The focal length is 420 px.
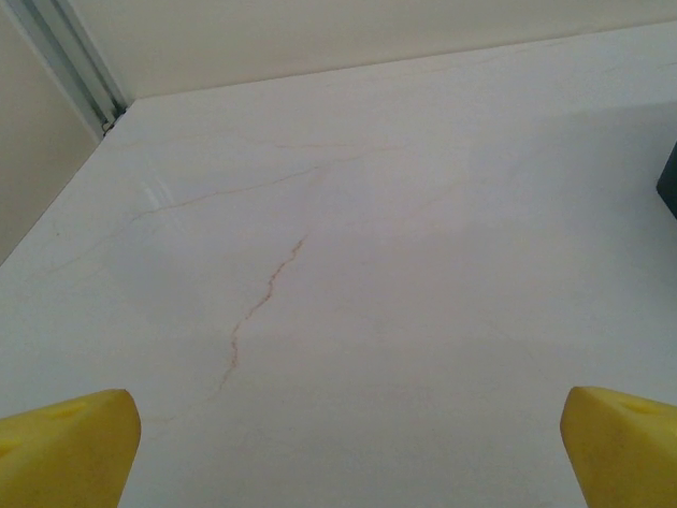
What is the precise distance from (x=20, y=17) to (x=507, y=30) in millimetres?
429

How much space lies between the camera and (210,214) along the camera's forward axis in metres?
0.277

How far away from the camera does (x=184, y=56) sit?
0.418 metres

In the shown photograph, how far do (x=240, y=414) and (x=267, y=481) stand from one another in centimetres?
3.1

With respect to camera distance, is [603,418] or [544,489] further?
[544,489]

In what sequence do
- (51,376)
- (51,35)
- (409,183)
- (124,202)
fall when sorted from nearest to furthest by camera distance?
(51,376) < (409,183) < (124,202) < (51,35)

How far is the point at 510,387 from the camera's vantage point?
16.5 cm

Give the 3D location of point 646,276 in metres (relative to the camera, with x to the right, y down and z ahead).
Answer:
(0.139, 0.010, 0.187)

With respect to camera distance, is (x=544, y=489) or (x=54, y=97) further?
(x=54, y=97)

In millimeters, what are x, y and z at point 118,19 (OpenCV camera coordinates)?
(-209, -222, 397)

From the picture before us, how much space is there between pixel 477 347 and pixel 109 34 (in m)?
0.444

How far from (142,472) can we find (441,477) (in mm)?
118

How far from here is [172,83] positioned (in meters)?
0.438

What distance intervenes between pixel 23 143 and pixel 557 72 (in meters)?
0.441

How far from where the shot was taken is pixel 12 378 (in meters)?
0.214

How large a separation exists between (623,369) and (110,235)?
29.4 centimetres

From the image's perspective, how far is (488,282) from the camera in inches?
7.90

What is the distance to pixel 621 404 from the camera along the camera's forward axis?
80 millimetres

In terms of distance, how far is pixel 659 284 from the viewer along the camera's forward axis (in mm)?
183

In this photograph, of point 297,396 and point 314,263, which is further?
point 314,263

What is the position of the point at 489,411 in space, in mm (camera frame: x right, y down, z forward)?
(58, 60, 160)

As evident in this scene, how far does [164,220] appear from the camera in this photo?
28.1cm

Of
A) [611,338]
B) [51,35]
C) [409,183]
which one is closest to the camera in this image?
[611,338]
